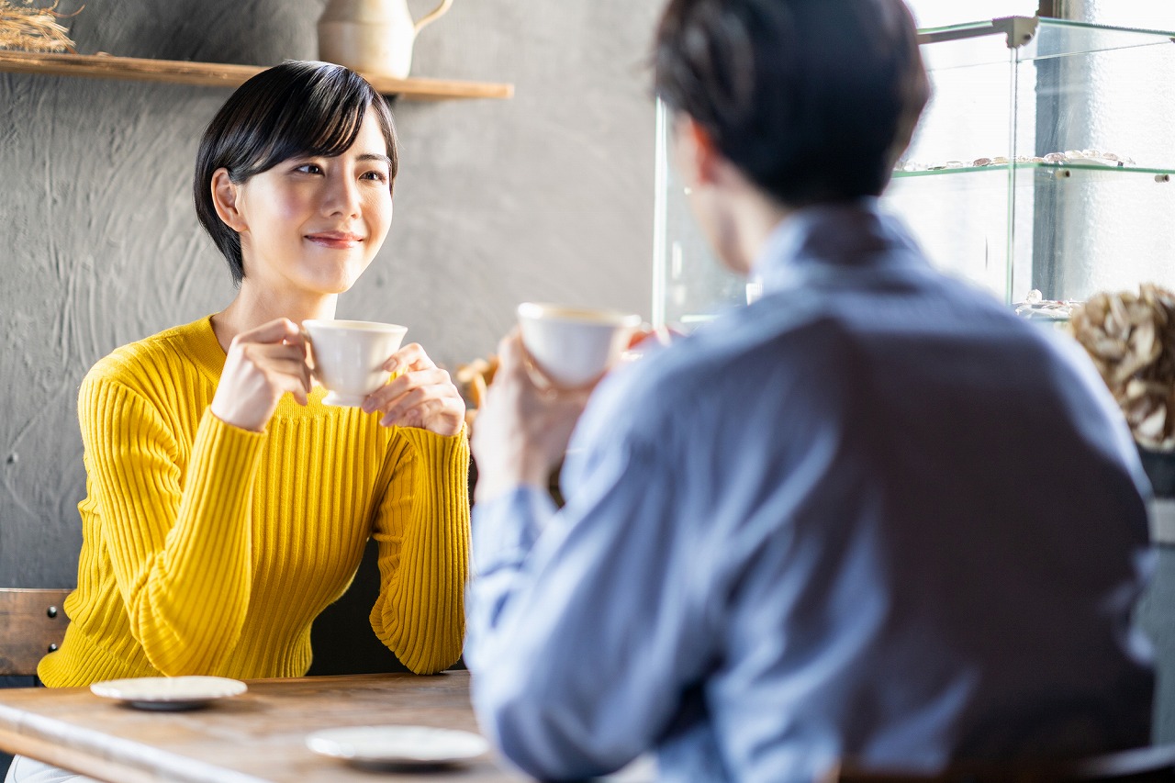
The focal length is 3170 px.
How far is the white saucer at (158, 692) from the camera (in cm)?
291.5
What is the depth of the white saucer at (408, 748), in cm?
273.4
